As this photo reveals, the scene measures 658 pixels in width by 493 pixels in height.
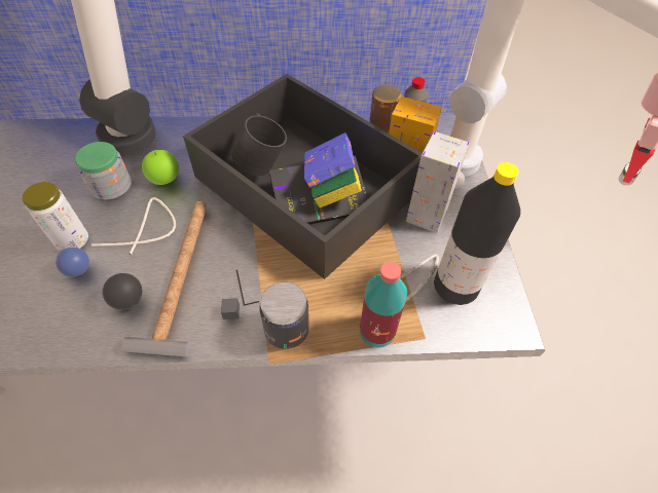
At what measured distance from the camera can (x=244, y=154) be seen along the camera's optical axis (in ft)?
3.177

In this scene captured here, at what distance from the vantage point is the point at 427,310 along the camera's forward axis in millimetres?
893

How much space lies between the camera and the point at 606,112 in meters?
2.444

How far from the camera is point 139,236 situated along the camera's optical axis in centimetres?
97.9

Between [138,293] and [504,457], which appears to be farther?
[504,457]

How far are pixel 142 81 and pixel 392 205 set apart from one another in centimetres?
74.5

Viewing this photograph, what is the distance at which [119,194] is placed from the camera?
1.037 metres

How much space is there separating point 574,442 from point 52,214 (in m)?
1.558

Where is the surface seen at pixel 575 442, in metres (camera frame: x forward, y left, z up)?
(1.490, -0.766, -0.609)

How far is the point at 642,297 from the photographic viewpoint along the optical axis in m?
1.802

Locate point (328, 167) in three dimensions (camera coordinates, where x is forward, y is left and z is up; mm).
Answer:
(938, 1, 154)

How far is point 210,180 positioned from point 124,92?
0.866 feet

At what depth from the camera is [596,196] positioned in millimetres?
2100

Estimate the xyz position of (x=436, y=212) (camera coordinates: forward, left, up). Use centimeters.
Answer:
(95.5, -21.4, 6.9)

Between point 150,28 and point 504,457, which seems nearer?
point 150,28

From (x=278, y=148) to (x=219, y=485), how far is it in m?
1.023

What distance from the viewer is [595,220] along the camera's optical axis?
2.021 metres

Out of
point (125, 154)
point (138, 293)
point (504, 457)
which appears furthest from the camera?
point (504, 457)

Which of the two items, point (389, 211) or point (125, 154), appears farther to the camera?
point (125, 154)

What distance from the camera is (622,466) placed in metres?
1.450

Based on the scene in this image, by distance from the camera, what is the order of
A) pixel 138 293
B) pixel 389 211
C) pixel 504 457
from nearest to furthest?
pixel 138 293
pixel 389 211
pixel 504 457

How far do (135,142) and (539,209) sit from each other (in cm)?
165.0

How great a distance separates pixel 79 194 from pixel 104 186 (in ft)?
0.293
